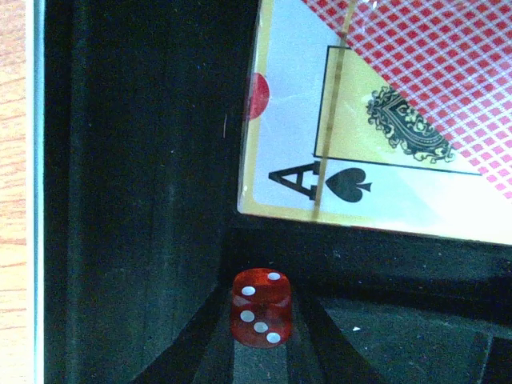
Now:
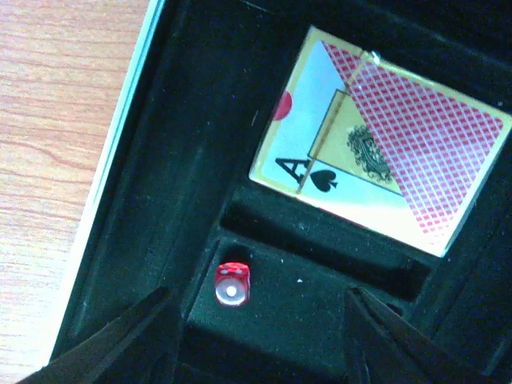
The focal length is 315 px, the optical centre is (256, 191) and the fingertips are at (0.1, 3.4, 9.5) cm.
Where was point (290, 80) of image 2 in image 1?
[256, 55]
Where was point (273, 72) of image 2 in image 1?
[233, 49]
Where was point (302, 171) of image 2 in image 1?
[312, 181]
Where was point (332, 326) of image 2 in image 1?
[420, 380]
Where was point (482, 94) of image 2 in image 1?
out of view
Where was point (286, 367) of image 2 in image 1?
out of view
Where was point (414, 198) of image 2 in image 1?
[500, 172]
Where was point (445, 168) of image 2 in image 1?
out of view
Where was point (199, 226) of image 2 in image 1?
[198, 291]
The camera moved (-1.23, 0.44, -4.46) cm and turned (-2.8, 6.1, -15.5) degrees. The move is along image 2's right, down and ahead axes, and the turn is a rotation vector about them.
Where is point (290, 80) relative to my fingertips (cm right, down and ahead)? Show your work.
In image 1: (256, 55)
Lens distortion: small
Without the rotation = (256, 55) rotated by (2.8, -6.1, 15.5) degrees = (262, 37)
Shift in y = 37 - 80 = -43 px
Pixels from centre = 37 - 191 = -154 px
Depth = (focal length · move down - pixels from centre · move ahead) / shift = (315 · 0.44 - (-154) · (-4.46)) / (-43) = (138.6 - 686.84) / (-43) = -548.24 / (-43) = 12.7 cm
Right of the camera = (x - centre x) · depth / focal length = (290 - 256) · 12.7 / 315 = 1.4 cm
Down from the camera = (y - centre y) · depth / focal length = (80 - 191) · 12.7 / 315 = -4.5 cm
From the fingertips = (right, down, depth) - fingertips = (1.4, -4.5, 12.7) - (0.1, 3.4, 9.5) = (1.3, -7.9, 3.2) cm
If I closed now, would that point be between the fingertips? no
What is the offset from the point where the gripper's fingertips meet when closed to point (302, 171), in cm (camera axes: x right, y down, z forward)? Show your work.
In image 1: (312, 181)
Lens distortion: small
Without the rotation = (312, 181) rotated by (2.8, -6.1, 15.5) degrees = (281, 177)
Shift in x = 281 - 302 = -21 px
Pixels from centre = 281 - 256 = 25 px
Depth = (focal length · move right - pixels from centre · move ahead) / shift = (315 · (-1.23) - 25 · (-4.46)) / (-21) = (-387.45 - (-111.5)) / (-21) = -275.95 / (-21) = 13.1 cm
Right of the camera = (x - centre x) · depth / focal length = (302 - 256) · 13.1 / 315 = 1.9 cm
Down from the camera = (y - centre y) · depth / focal length = (171 - 191) · 13.1 / 315 = -0.8 cm
From the fingertips = (right, down, depth) - fingertips = (1.9, -0.8, 13.1) - (0.1, 3.4, 9.5) = (1.8, -4.2, 3.6) cm
If I closed now, would that point be between the fingertips? no
